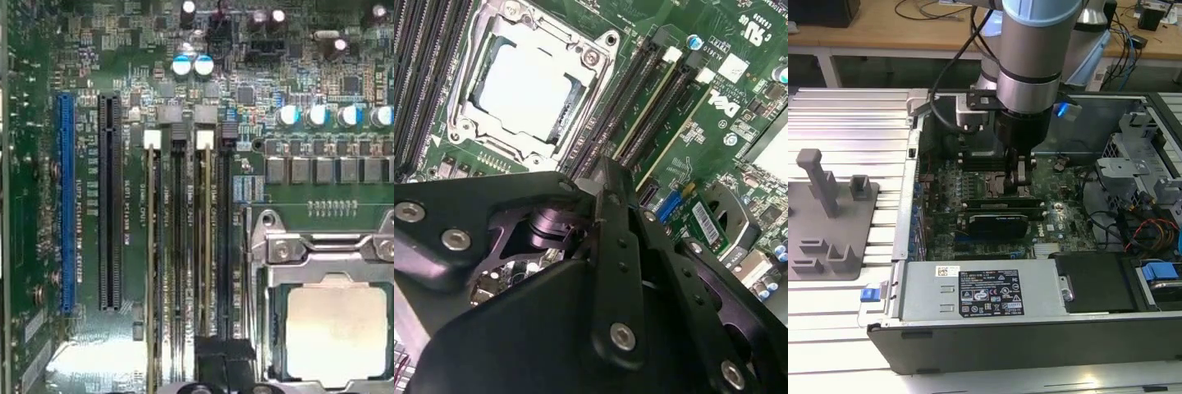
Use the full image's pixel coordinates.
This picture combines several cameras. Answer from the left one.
<question>Tell me how wide the processor socket @ (333,324) is. (in mm) Number only.</question>
<answer>44</answer>
